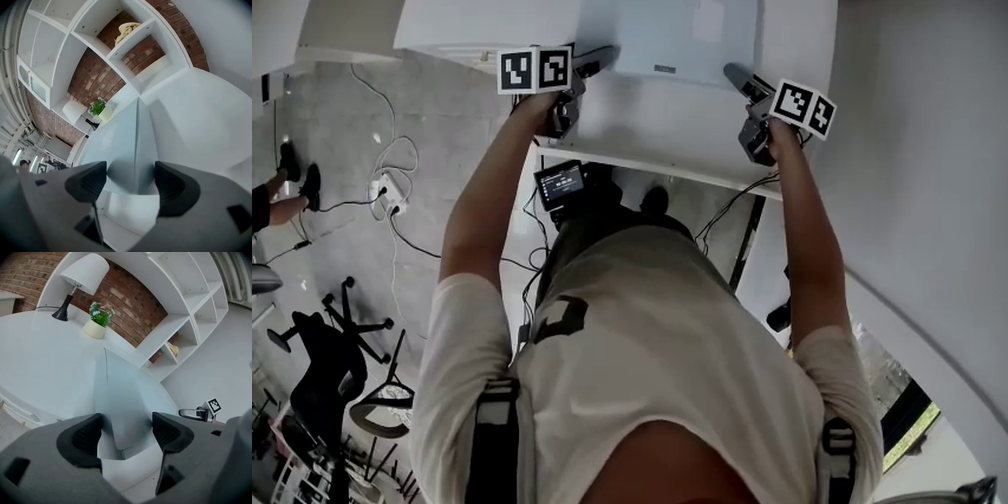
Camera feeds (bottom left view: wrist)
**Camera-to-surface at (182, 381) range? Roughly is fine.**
76 cm.

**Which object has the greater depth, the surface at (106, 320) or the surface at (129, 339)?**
The surface at (129, 339).

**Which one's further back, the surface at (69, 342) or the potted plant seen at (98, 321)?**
The potted plant seen at (98, 321).

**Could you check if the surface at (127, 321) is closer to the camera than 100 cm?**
Yep.

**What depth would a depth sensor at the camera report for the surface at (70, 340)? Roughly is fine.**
22 cm.

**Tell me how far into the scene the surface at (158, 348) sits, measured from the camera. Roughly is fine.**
42 cm.

